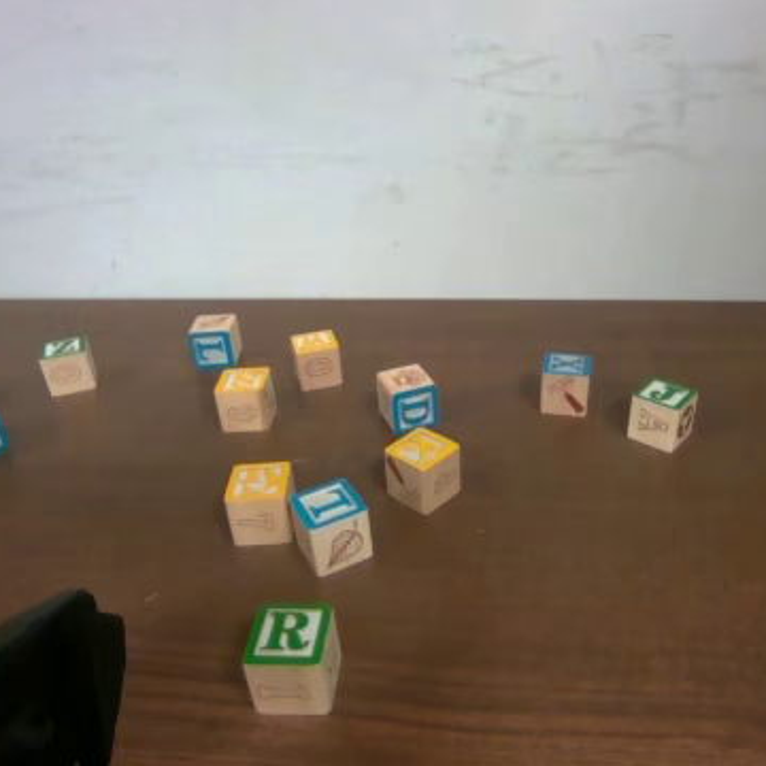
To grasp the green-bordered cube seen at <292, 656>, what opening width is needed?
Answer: 0.036 metres
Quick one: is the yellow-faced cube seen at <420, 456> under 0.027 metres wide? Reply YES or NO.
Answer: NO
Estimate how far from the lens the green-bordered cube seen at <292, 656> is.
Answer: 0.259 metres
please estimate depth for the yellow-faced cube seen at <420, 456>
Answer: 0.370 metres
